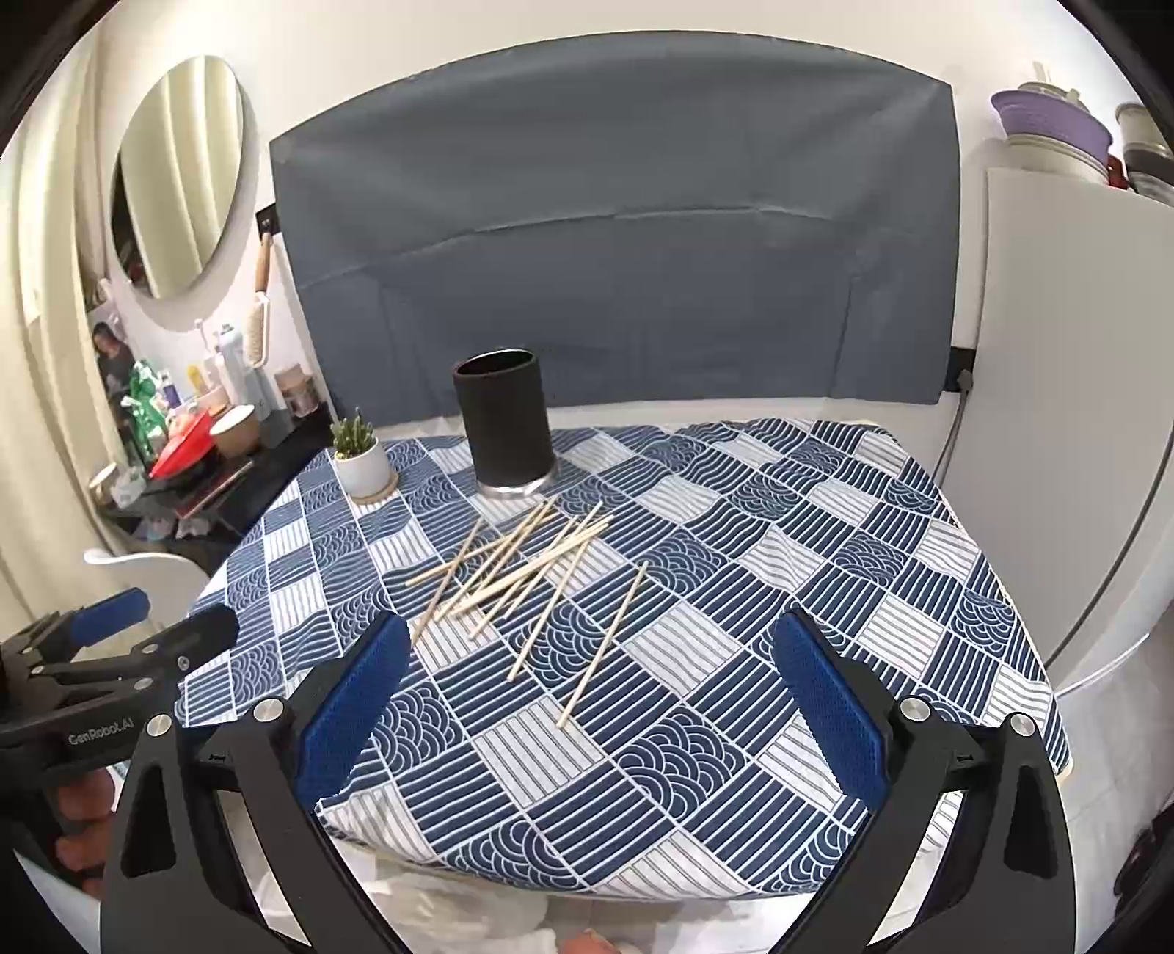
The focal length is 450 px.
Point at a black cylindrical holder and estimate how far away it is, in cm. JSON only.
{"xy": [499, 385], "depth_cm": 49.0}
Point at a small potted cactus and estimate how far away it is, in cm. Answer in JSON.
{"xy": [365, 472], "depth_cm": 56.9}
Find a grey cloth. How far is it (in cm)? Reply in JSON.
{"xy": [662, 213], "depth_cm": 55.5}
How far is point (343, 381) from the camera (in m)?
0.762
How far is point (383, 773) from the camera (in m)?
0.277
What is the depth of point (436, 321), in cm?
68.0
